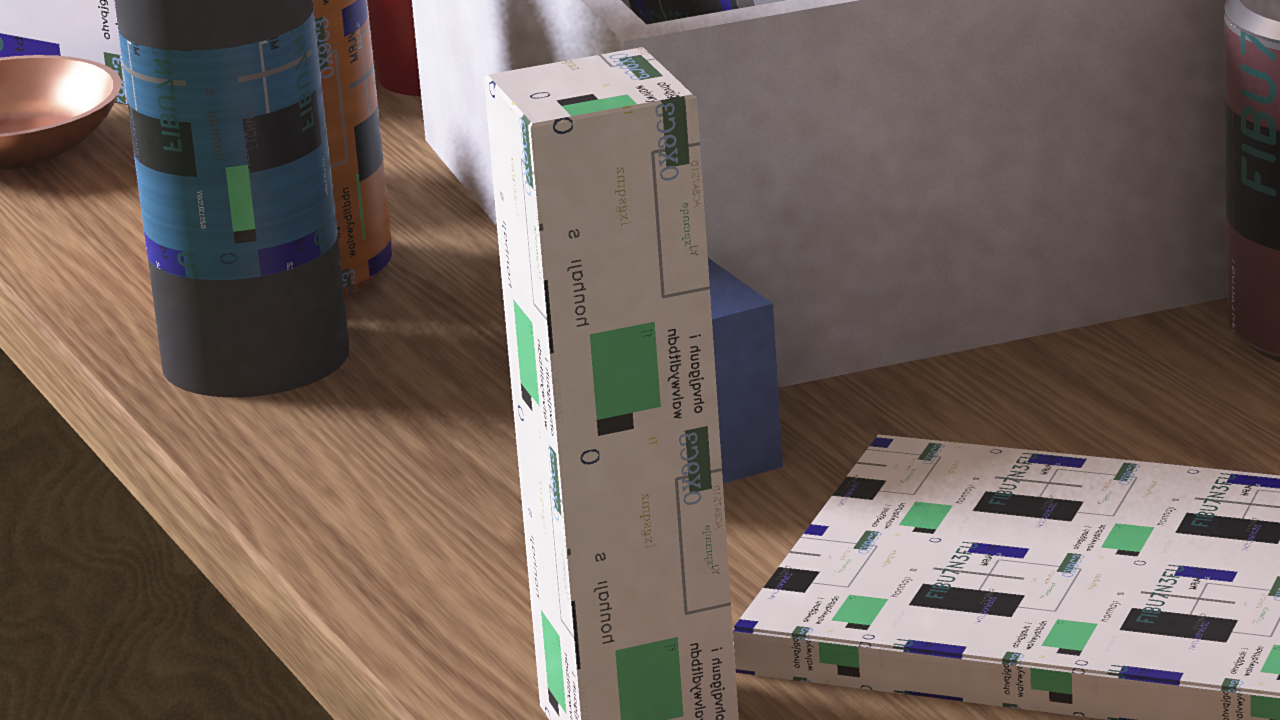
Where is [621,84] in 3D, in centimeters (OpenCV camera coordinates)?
(-0.4, -6.7, 96.9)

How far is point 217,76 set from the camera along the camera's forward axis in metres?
1.208

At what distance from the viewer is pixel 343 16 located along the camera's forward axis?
1.281 m

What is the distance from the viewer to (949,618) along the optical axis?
1.056 meters

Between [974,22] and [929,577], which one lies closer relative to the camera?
[929,577]

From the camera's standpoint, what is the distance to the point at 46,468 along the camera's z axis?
1862mm

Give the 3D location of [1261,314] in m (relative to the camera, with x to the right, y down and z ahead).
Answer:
(0.189, -0.014, 1.215)

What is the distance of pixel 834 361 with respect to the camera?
1233 millimetres

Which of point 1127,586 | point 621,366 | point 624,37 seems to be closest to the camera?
point 621,366

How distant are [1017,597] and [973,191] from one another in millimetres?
198

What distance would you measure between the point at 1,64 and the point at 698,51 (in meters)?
0.406

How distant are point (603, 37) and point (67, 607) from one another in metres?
0.777

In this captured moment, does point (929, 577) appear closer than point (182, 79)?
Yes

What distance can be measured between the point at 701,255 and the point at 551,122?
0.054m

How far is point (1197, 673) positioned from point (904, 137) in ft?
0.818

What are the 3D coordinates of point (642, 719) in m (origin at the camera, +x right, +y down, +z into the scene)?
(0.001, 0.092, 1.020)

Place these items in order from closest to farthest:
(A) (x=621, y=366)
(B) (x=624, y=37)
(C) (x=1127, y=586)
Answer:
1. (A) (x=621, y=366)
2. (C) (x=1127, y=586)
3. (B) (x=624, y=37)

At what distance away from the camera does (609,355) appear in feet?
3.208

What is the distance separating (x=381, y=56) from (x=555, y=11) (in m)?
0.263

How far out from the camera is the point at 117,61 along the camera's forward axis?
1496 mm

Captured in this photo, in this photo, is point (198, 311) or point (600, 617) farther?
point (198, 311)

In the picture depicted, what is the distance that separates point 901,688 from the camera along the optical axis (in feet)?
3.439

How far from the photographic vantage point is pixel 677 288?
97.7 centimetres
